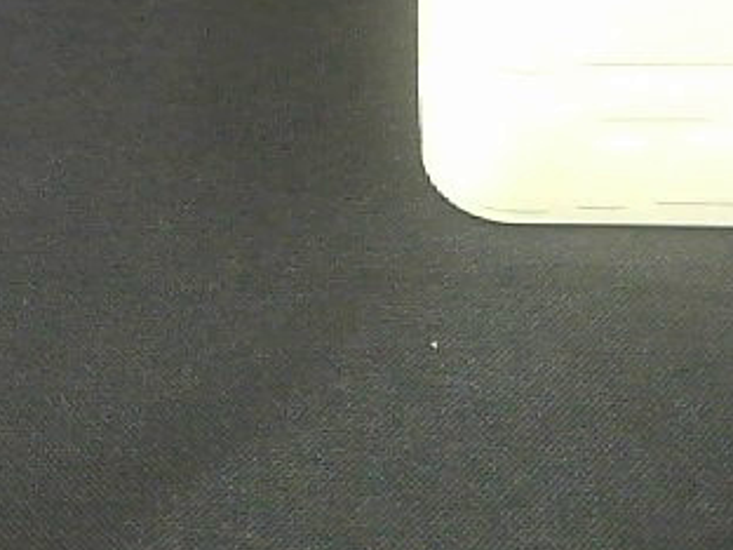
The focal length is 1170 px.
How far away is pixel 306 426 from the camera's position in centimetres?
38.0

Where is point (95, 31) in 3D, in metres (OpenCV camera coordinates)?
(-0.111, -0.100, 0.482)

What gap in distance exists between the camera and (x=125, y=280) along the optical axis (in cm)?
41.1

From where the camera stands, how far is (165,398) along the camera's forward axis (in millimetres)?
384

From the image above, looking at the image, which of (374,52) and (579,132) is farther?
(374,52)

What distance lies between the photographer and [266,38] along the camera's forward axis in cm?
48.2

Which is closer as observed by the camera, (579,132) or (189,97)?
(579,132)

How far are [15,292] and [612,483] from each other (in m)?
0.212

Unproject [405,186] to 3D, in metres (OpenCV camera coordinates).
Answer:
(0.014, -0.033, 0.439)

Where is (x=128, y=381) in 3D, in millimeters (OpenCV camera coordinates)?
(-80, 36, 388)

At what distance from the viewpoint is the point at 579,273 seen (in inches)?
16.43

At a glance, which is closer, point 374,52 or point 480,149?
point 480,149

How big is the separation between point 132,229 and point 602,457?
0.599 ft

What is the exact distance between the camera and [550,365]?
0.396m

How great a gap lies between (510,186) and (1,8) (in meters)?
0.232

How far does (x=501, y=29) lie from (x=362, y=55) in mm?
137

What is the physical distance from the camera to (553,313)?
1.337 feet

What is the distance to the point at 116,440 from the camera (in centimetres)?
37.4

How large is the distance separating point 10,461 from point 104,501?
35 millimetres

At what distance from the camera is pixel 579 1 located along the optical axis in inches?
13.21

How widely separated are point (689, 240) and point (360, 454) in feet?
0.475
